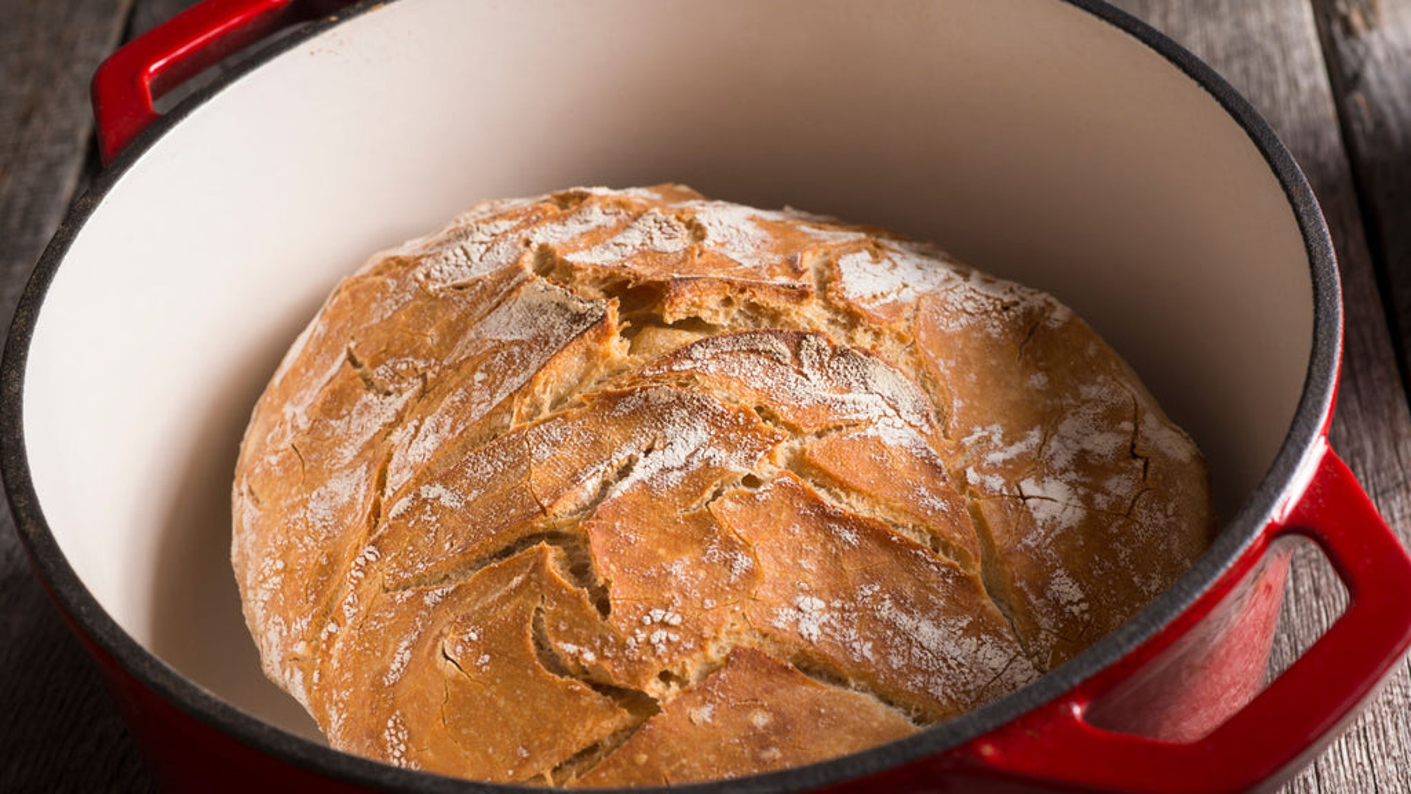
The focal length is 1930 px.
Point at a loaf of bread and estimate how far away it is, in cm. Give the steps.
Position in the image: (692, 496)
Endpoints: (233, 510), (1207, 474)
Span in pixels = √((1207 − 233)² + (510 − 474)²) = 975 px
Physical span ≈ 21.0 cm
Distance = focal length × physical span ÷ span in pixels = 1930 × 21.0 ÷ 975 = 41.6 cm
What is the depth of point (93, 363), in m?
0.441
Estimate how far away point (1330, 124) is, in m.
0.585
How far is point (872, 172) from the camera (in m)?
0.529
